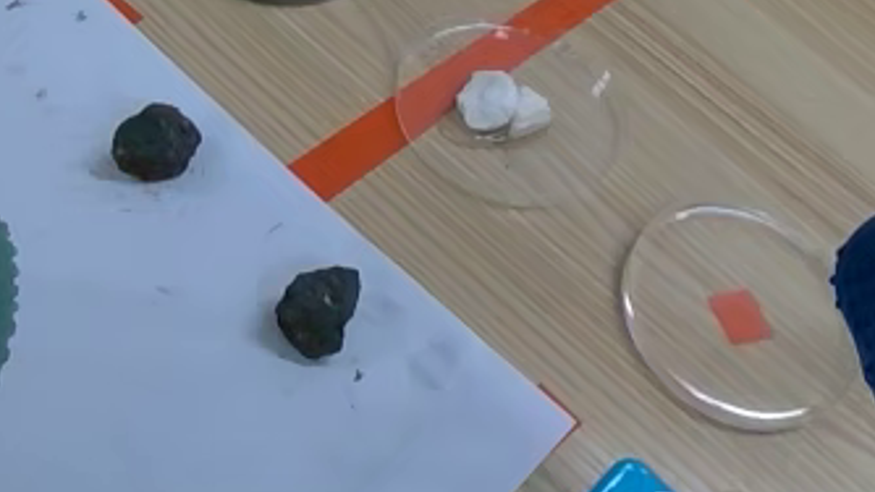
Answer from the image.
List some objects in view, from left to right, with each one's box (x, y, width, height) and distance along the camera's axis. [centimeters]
- black rock: [113, 102, 89, 81]; 33.3 cm
- black rock: [275, 267, 87, 94]; 31.5 cm
- clear petri dish: [396, 24, 225, 185]; 39.9 cm
- white stone: [456, 71, 65, 62]; 38.8 cm
- white stone: [508, 86, 45, 53]; 39.4 cm
- clear petri dish: [621, 204, 236, 230]; 38.0 cm
- orange tape strip: [707, 288, 66, 57]; 38.0 cm

